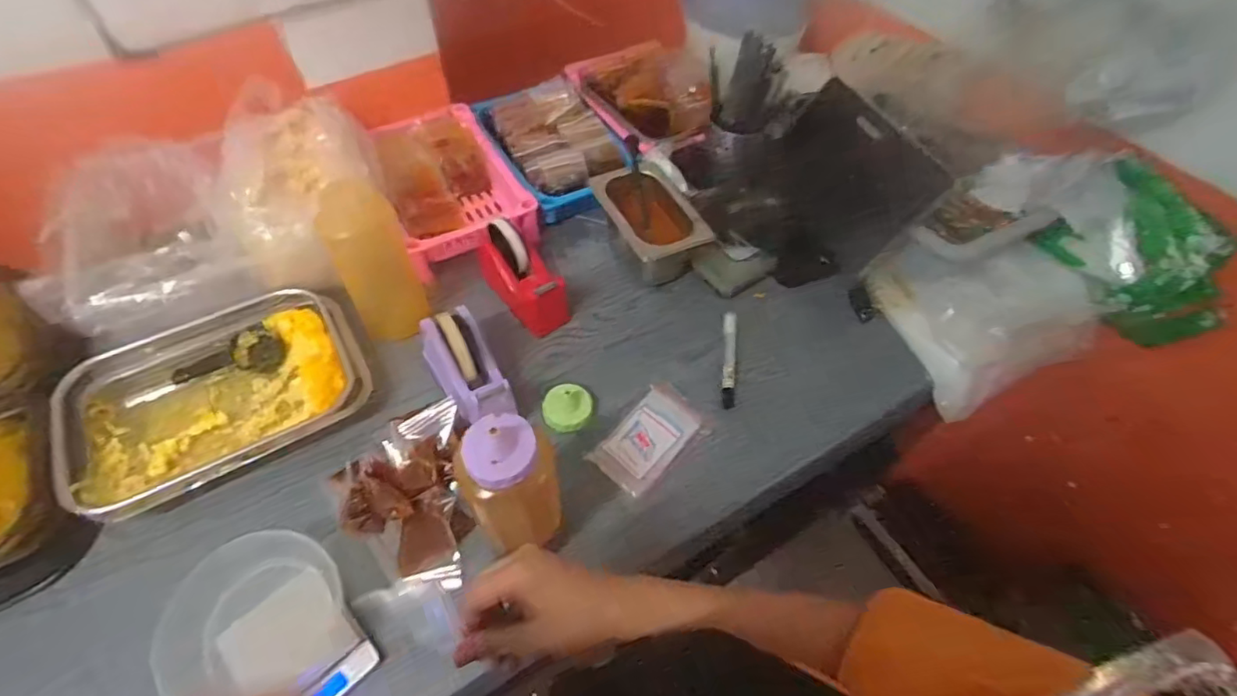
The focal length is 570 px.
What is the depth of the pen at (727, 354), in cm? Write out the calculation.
Edges: (730, 311), (728, 409)
Real size across the view ≈ 12.8 cm
Apparent size = √((730 − 728)² + (409 − 311)²) = 98 px
Depth = focal length × real size ÷ apparent size = 570 × 12.8 ÷ 98 = 74.4 cm
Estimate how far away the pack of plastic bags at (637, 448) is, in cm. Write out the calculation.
Edges: (683, 400), (610, 479)
Real size across the view ≈ 12.8 cm
Apparent size = √((683 − 610)² + (479 − 400)²) = 108 px
Depth = focal length × real size ÷ apparent size = 570 × 12.8 ÷ 108 = 67.6 cm
